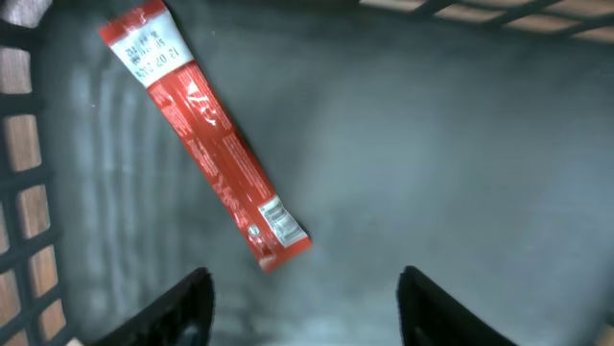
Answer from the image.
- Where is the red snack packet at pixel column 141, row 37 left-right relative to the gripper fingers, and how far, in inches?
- Maybe 3.2 inches left.
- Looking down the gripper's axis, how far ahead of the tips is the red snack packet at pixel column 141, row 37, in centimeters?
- Approximately 9.4 centimeters.
